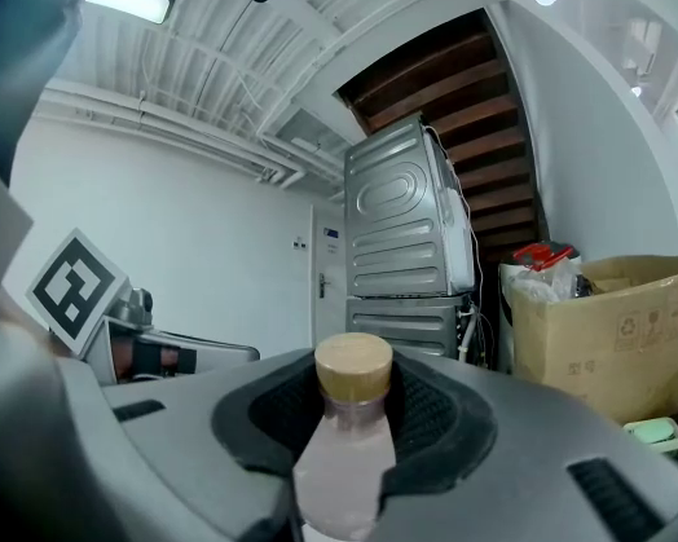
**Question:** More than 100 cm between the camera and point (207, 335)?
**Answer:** yes

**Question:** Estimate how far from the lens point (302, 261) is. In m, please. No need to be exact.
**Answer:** Its depth is about 2.56 m.

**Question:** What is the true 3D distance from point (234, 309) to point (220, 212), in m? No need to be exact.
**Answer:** The distance is about 1.04 m.

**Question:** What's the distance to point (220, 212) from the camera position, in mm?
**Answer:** Estimated at 1891 mm.

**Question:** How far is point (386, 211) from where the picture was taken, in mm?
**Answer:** 807 mm from the camera.

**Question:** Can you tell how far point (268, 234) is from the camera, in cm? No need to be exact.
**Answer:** 227 cm.

